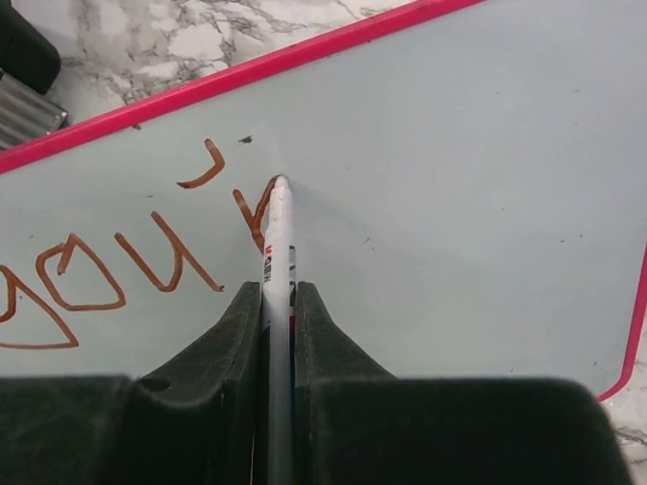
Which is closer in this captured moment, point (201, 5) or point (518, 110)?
point (518, 110)

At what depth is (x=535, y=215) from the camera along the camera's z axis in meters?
0.207

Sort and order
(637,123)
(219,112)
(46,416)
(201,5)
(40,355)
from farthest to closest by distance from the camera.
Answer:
1. (201,5)
2. (40,355)
3. (637,123)
4. (219,112)
5. (46,416)

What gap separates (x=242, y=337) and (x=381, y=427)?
67mm

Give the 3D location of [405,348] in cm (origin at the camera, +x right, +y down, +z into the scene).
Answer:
(4.2, 5.4, 24.7)

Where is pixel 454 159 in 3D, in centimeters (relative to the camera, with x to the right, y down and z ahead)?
(5.0, -3.2, 18.3)

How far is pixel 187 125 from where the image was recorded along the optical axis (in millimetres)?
159

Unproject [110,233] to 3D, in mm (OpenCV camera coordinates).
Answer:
(-83, -3, 181)

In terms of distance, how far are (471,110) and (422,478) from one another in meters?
0.156

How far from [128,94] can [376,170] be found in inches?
14.03

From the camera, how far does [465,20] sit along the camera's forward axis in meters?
0.151

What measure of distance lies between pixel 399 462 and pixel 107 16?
546 millimetres

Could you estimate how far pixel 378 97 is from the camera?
16.3 centimetres

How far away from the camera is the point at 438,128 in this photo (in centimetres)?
17.4

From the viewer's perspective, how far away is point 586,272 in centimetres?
23.5

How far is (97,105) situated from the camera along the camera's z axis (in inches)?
17.67

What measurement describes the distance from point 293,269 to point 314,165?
0.155ft

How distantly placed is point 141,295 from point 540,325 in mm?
199

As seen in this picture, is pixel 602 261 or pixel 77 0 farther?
pixel 77 0

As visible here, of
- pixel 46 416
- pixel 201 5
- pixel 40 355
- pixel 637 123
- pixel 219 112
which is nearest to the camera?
pixel 46 416

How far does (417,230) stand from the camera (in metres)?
0.201

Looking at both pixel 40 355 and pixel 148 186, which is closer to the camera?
pixel 148 186

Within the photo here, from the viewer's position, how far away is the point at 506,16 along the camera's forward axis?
0.152 m
